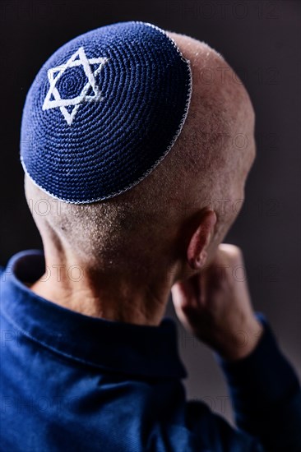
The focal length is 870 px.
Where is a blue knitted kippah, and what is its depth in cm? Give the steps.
Position in the image: (104, 112)
Edge pixels: (42, 189), (167, 36)
Span in the image = √((167 - 42)² + (189 - 36)²) = 198 px
Real span ≈ 15.5 cm
Depth = focal length × real span / span in the image = 870 × 15.5 / 198 = 68.1 cm
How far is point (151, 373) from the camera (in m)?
0.761
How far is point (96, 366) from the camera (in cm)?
73.6
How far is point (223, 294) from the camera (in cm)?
90.9
